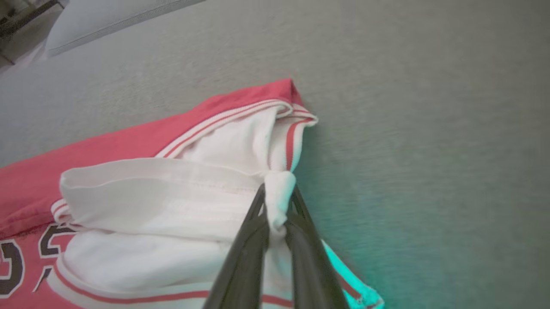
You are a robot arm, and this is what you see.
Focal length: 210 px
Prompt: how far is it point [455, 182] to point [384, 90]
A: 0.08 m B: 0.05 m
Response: A: 0.08 m

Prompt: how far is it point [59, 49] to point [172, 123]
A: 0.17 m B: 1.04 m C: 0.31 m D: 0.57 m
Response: D: 0.57 m

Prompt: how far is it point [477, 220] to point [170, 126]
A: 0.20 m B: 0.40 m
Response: A: 0.20 m

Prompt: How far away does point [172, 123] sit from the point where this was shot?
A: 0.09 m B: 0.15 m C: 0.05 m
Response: B: 0.15 m

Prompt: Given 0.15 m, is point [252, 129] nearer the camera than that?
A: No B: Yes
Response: B: Yes

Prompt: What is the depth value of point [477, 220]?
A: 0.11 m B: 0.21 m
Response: A: 0.11 m

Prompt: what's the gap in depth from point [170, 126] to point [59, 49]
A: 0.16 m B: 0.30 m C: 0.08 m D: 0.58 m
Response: B: 0.30 m

